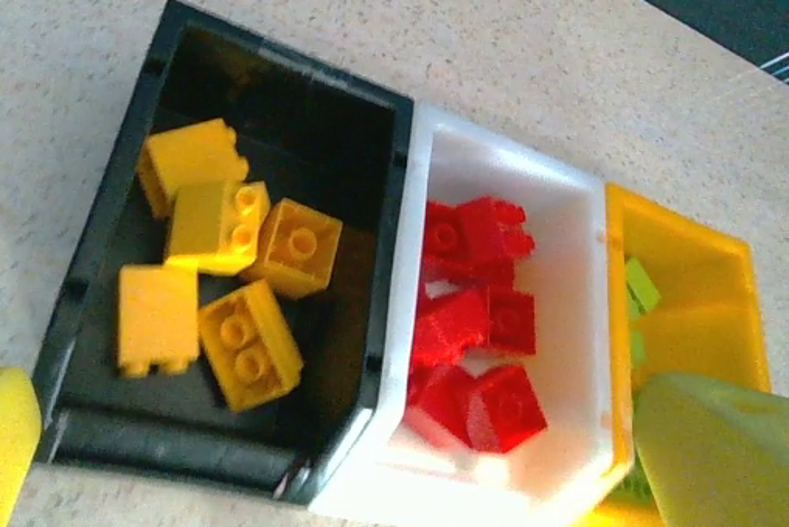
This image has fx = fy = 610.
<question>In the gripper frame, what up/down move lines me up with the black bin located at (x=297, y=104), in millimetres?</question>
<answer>down: 27</answer>
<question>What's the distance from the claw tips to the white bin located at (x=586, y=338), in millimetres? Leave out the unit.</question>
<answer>237</answer>
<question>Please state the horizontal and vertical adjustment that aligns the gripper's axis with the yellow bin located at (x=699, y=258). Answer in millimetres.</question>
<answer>right: 223, down: 137</answer>
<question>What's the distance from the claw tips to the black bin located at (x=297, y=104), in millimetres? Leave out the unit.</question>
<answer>208</answer>
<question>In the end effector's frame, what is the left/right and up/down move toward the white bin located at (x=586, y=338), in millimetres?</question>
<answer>right: 122, down: 128</answer>
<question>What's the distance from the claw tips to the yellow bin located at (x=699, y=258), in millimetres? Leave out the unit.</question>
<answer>356</answer>
